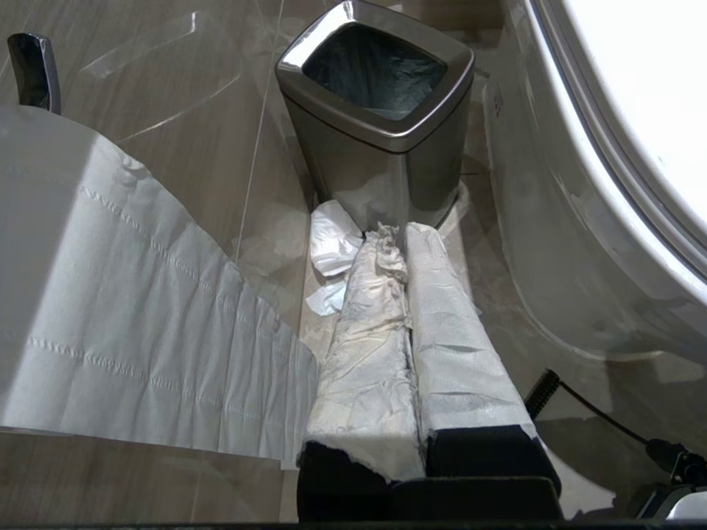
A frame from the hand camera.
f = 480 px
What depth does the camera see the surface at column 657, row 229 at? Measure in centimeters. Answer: 32.0cm.
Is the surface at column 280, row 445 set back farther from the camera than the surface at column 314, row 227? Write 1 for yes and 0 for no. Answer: 0
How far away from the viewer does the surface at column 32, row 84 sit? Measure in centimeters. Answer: 16.7cm.
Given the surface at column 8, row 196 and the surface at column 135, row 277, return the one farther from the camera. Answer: The surface at column 135, row 277.
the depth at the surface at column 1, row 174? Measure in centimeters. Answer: 15.0cm.
